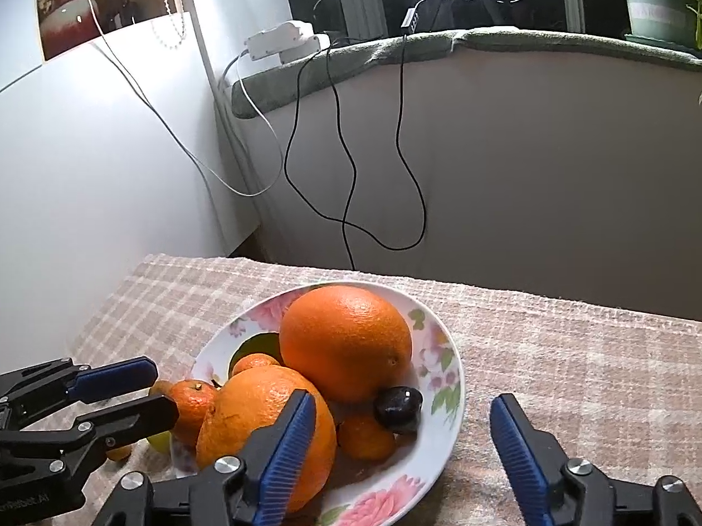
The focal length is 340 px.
Edge to edge, the small dark round fruit near (396,407) spans 2.2 cm.
The depth of the green fruit near (164,447) is 18.1 cm.
